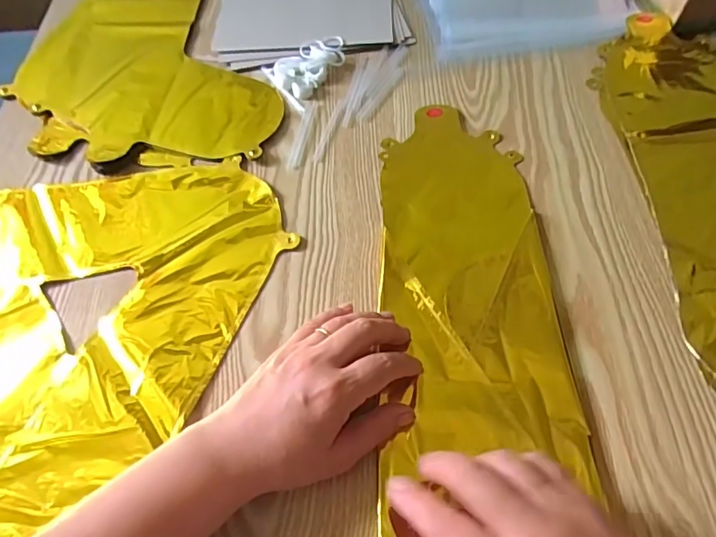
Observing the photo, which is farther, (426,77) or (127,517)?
(426,77)

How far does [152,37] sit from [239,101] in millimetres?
165

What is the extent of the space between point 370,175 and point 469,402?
21.4 cm

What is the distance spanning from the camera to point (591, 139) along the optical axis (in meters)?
0.444

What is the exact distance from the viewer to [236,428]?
276mm

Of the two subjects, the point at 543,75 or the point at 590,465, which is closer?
the point at 590,465

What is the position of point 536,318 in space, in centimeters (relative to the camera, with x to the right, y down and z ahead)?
(12.7, 3.6, 35.0)

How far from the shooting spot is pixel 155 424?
330mm

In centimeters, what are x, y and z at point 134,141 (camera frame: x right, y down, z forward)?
(-21.1, -12.0, 46.7)

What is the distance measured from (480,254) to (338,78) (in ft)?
0.834

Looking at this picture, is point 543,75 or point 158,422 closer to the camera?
point 158,422

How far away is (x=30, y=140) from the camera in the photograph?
1.578 ft

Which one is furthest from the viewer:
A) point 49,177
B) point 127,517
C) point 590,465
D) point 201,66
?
point 201,66

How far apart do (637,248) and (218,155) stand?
1.194 feet

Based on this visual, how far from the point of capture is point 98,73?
0.528 metres

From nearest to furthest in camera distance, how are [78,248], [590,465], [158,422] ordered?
[590,465], [158,422], [78,248]

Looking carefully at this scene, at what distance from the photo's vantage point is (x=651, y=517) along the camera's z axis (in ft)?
0.936

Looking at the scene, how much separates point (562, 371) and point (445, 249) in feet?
0.404

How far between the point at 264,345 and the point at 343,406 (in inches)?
3.93

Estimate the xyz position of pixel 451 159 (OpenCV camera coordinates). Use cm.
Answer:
(8.3, -9.7, 44.0)

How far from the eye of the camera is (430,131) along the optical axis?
46.0 centimetres

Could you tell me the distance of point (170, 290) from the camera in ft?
1.270

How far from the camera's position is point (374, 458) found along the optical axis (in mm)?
311
